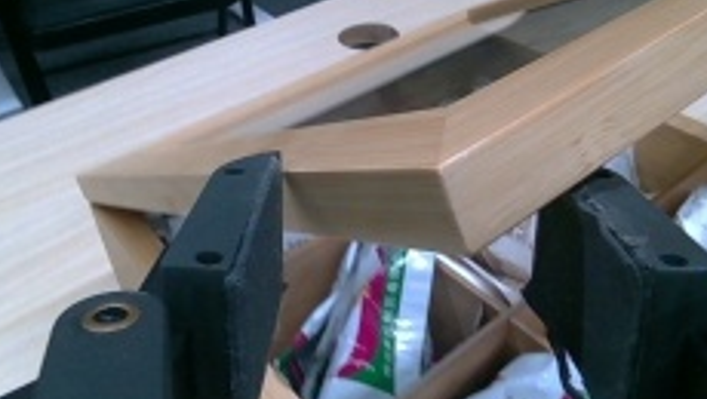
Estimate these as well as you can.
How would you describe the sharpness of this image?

Somewhat soft and blurry

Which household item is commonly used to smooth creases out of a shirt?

A clothes iron

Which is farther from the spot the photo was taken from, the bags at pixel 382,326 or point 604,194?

the bags at pixel 382,326

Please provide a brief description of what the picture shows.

Two dark gripper fingers are positioned on either side of the corner of a wooden-framed lid with a clear panel, above a compartmented wooden box holding packets.

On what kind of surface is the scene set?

The scene is set on a light-coloured, wood-grained tabletop.

